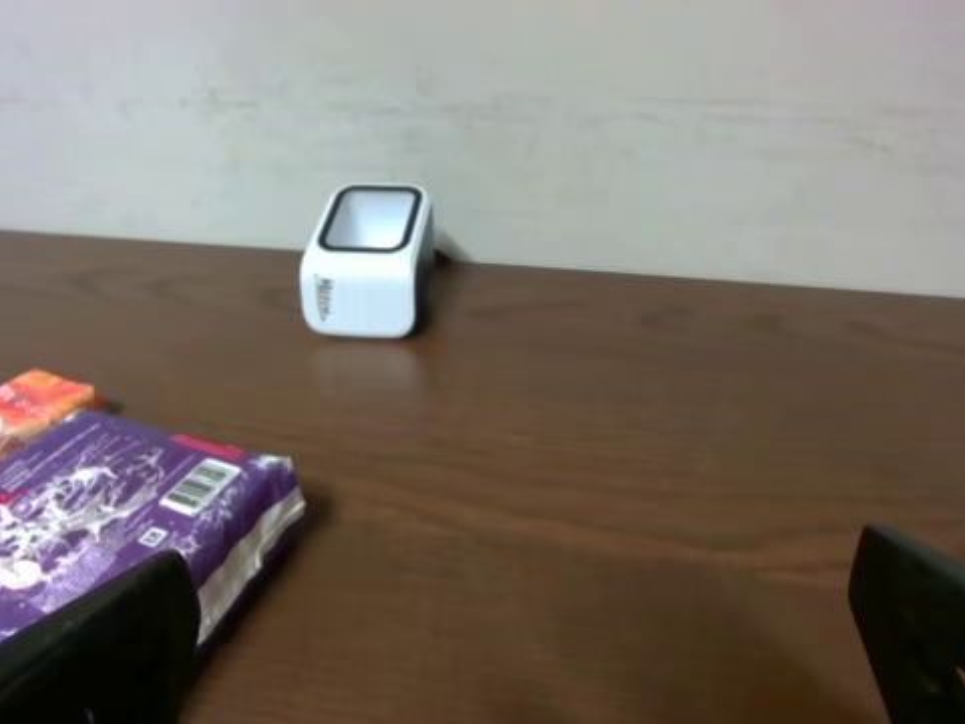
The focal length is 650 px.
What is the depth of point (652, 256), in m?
0.588
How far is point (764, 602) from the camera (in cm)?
29.0
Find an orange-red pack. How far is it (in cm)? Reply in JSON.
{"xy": [11, 415], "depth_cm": 36.7}
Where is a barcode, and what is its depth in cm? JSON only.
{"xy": [194, 493], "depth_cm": 27.0}
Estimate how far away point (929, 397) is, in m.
0.425
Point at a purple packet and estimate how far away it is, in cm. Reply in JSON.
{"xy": [121, 491], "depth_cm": 26.6}
